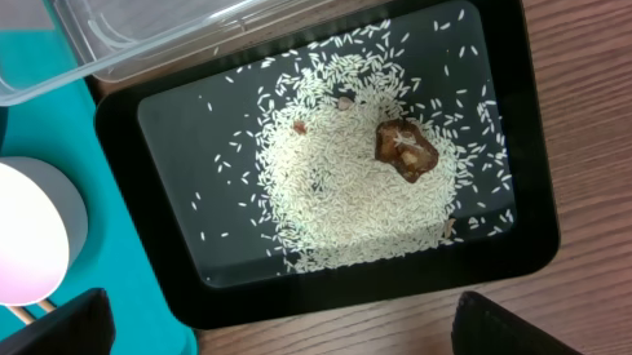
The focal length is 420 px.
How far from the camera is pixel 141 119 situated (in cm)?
30.4

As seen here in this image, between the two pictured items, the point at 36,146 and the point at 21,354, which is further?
the point at 36,146

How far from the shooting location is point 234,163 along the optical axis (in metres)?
0.311

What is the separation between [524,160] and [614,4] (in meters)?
0.106

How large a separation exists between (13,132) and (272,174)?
0.214m

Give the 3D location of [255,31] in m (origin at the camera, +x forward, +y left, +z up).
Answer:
(0.281, 0.042, 0.100)

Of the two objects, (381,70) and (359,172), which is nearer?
(381,70)

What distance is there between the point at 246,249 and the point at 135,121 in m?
0.131

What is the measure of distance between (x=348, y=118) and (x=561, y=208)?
0.162 m

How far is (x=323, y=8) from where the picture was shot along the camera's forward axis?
27.2 cm

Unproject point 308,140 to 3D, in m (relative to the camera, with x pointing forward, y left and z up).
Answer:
(0.299, 0.006, 0.027)

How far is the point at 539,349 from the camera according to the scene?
71 millimetres

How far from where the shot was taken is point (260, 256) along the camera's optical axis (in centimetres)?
33.5

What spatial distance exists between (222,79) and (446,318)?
252mm

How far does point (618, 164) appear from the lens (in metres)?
0.295

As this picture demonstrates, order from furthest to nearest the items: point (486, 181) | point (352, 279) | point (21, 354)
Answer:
point (352, 279), point (486, 181), point (21, 354)

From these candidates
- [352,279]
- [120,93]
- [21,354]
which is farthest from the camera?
[352,279]

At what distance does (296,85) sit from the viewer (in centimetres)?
28.9

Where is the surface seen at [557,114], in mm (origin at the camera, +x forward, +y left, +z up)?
(287, -158, 42)

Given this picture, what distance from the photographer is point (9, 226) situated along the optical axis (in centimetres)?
33.3

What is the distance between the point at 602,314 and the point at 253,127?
0.960ft

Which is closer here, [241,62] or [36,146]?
[241,62]

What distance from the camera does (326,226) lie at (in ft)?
1.050
